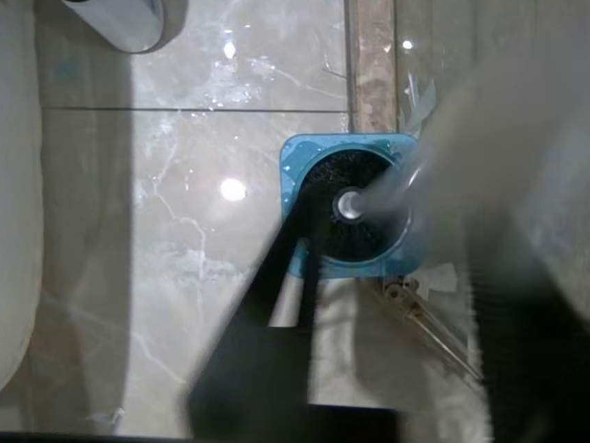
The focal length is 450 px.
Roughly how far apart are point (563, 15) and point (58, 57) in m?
0.519

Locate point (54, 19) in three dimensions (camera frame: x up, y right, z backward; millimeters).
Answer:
(196, -230, -464)

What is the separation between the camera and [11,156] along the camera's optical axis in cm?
42.6

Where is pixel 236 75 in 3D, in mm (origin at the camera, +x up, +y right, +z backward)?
(149, -58, -469)

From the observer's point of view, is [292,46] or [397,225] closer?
[397,225]

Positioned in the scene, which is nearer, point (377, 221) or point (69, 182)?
point (377, 221)

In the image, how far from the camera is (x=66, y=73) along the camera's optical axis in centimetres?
46.9

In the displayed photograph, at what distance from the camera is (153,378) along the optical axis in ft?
1.620

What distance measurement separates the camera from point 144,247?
1.583ft

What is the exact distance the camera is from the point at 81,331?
49.0cm

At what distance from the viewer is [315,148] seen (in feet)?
0.998

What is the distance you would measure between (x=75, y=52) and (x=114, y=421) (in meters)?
0.378

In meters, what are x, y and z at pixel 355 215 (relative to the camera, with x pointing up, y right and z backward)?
(0.004, 0.043, -0.310)

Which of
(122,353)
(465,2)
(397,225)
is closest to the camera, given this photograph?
(397,225)

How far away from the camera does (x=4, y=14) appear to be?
0.422 m

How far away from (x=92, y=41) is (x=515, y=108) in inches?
17.05

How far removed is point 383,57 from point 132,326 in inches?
14.65

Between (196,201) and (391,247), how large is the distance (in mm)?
241

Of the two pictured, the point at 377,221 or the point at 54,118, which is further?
the point at 54,118

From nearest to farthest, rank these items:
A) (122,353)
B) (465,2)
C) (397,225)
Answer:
(397,225)
(465,2)
(122,353)

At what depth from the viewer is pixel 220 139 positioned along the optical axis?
1.553ft

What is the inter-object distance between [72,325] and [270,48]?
1.145 ft

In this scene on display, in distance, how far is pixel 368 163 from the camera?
0.309 meters
